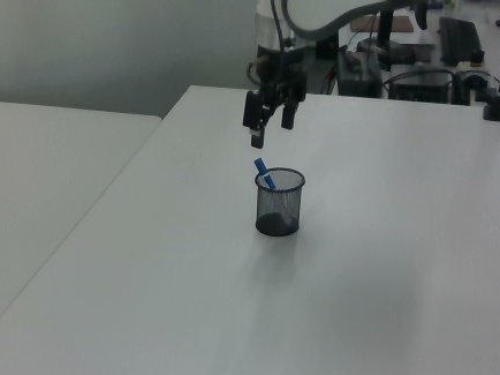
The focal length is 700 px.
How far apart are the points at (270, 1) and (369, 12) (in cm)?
19.1
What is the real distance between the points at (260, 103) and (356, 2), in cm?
24.9
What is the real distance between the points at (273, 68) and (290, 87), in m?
0.07
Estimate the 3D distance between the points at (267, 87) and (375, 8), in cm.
25.5
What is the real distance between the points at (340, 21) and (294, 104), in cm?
28.1
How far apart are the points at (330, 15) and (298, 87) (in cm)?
28.2
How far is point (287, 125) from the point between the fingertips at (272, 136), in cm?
4.4
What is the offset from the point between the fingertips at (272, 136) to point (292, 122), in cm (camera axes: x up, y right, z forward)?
2.7, 3.7, 1.1
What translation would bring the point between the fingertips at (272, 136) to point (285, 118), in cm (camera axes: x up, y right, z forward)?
3.6, 2.6, 1.6
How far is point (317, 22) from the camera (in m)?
0.95
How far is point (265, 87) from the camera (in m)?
1.15
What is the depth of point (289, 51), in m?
1.12
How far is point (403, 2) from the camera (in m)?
0.90
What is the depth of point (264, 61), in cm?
113.3
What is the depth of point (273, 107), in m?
1.17
